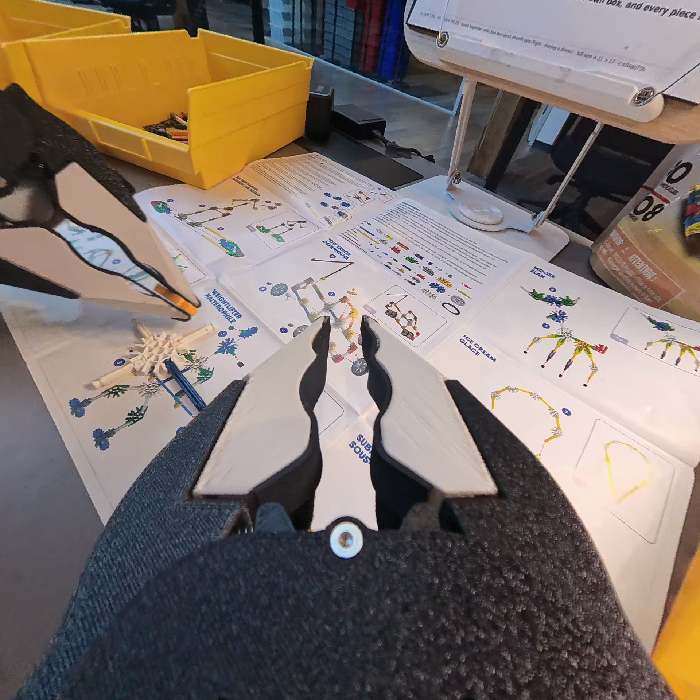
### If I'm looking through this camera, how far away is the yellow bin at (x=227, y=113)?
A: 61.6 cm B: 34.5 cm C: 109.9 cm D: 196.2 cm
B

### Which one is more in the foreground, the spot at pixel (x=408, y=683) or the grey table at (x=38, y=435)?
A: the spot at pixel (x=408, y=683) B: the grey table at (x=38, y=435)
A

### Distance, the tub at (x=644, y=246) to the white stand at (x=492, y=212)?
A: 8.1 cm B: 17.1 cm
B

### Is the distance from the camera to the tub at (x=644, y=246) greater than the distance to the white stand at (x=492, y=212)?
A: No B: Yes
A

